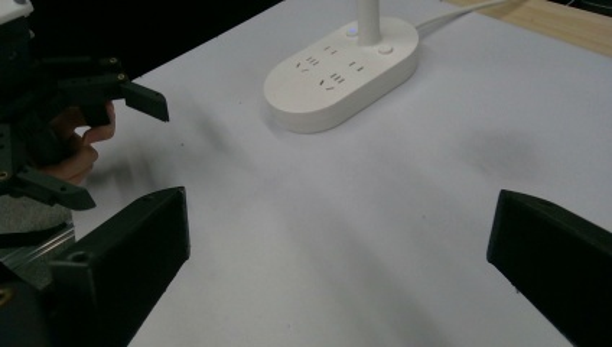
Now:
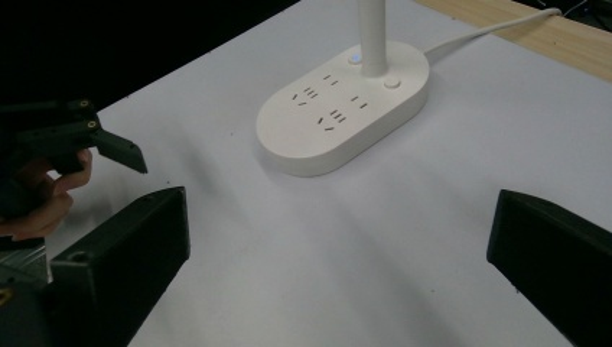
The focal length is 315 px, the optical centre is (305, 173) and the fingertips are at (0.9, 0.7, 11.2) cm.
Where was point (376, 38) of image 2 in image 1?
[371, 12]
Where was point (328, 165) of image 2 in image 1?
[328, 121]
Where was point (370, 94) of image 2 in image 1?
[366, 60]
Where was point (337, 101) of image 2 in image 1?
[336, 67]
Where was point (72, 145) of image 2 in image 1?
[103, 95]
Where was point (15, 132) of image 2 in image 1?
[57, 79]
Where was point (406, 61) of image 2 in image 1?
[398, 31]
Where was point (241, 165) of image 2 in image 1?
[249, 126]
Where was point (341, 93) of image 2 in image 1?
[339, 60]
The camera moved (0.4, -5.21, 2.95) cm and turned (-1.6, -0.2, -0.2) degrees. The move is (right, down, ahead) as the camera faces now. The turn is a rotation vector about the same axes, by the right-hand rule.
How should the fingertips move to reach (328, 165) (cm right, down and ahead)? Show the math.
In image 1: (328, 121)
Lens distortion: small
Without the rotation = (328, 121) rotated by (1.6, 0.2, 0.2) degrees = (329, 112)
Shift in y = 112 - 165 = -53 px
Pixels from centre = 112 - 173 = -61 px
Depth = (focal length × move down - pixels from centre × move ahead) / shift = (315 × (-5.21) - (-61) × 2.95) / (-53) = (-1641.15 - (-179.95)) / (-53) = -1461.2 / (-53) = 27.6 cm
Right of the camera = (x - centre x) × depth / focal length = (328 - 305) × 27.6 / 315 = 2.0 cm
Down from the camera = (y - centre y) × depth / focal length = (165 - 173) × 27.6 / 315 = -0.7 cm
From the fingertips = (right, down, depth) - fingertips = (2.0, -0.7, 27.6) - (0.9, 0.7, 11.2) = (1.1, -1.4, 16.4) cm
Between the fingers? no
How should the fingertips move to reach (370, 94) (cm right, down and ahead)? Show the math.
In image 1: (366, 60)
Lens distortion: small
Without the rotation = (366, 60) rotated by (1.6, 0.2, 0.2) degrees = (368, 50)
Shift in y = 50 - 94 = -44 px
Pixels from centre = 50 - 173 = -123 px
Depth = (focal length × move down - pixels from centre × move ahead) / shift = (315 × (-5.21) - (-123) × 2.95) / (-44) = (-1641.15 - (-362.85)) / (-44) = -1278.3 / (-44) = 29.1 cm
Right of the camera = (x - centre x) × depth / focal length = (370 - 305) × 29.1 / 315 = 6.0 cm
Down from the camera = (y - centre y) × depth / focal length = (94 - 173) × 29.1 / 315 = -7.3 cm
From the fingertips = (right, down, depth) - fingertips = (6.0, -7.3, 29.1) - (0.9, 0.7, 11.2) = (5.1, -8.0, 17.9) cm
Between the fingers? no
